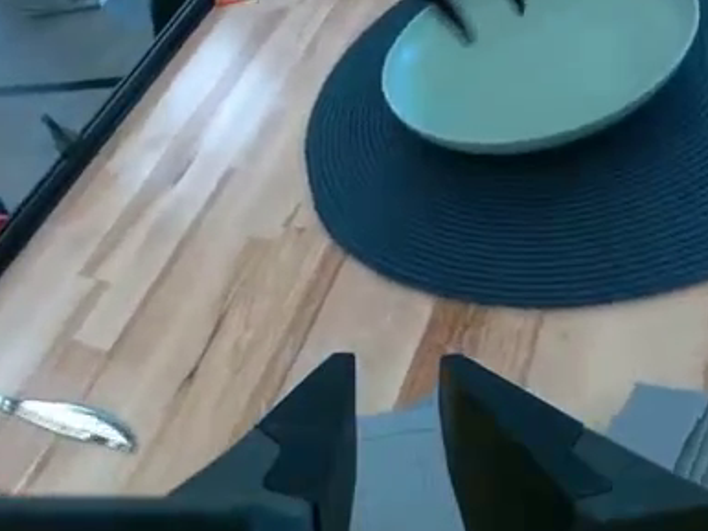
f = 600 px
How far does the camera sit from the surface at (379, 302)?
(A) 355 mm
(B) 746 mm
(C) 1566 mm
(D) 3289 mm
A
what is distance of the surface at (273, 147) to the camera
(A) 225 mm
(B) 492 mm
B
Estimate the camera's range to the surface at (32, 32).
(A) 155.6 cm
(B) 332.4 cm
B
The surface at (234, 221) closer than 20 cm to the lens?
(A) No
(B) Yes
A
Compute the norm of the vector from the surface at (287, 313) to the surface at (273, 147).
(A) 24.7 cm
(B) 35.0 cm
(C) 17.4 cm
C
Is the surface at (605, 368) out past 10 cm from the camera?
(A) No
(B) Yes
B
